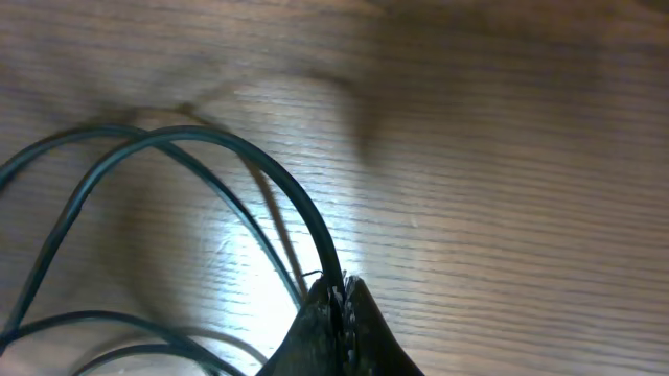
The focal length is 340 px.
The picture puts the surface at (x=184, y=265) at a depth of 6.2 inches.
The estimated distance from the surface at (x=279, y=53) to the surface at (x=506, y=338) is 6.6 inches.
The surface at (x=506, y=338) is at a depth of 6.5 inches.
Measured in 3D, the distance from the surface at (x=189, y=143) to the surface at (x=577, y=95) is 6.2 inches.
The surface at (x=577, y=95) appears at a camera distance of 5.2 inches.
